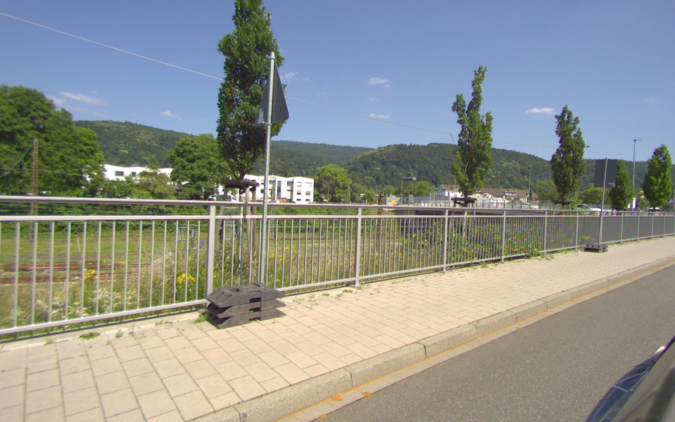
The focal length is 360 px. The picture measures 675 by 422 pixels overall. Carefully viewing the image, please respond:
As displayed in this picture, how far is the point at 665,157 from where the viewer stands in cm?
2357

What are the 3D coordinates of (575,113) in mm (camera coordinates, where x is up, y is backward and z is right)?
(3856, -15043, 9833)

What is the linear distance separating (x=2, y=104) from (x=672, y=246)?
87.0 meters

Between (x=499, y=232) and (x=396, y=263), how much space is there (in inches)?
173

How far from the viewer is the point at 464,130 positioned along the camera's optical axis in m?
10.8

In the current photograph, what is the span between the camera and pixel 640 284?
7.50 m

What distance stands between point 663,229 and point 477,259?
52.8 feet

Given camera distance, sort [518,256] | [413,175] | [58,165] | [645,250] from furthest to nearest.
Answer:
[58,165]
[413,175]
[645,250]
[518,256]

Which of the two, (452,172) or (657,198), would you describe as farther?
(657,198)

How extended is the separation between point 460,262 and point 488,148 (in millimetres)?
4325

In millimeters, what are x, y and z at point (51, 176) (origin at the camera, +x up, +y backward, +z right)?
(5827, -62600, -49970)

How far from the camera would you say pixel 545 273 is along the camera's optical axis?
7.50 meters

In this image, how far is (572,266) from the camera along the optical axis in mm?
8559

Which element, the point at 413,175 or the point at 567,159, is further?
the point at 413,175

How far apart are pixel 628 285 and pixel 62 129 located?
8128 centimetres

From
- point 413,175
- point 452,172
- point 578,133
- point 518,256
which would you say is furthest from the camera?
point 413,175

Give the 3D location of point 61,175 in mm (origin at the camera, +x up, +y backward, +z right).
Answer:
(6437, -67600, -52037)

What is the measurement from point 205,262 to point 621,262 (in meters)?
10.1

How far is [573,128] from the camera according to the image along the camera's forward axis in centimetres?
1488

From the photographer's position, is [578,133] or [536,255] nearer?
[536,255]

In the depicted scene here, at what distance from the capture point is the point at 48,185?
6295 cm

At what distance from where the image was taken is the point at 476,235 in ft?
30.2

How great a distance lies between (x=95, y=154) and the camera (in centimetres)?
6998
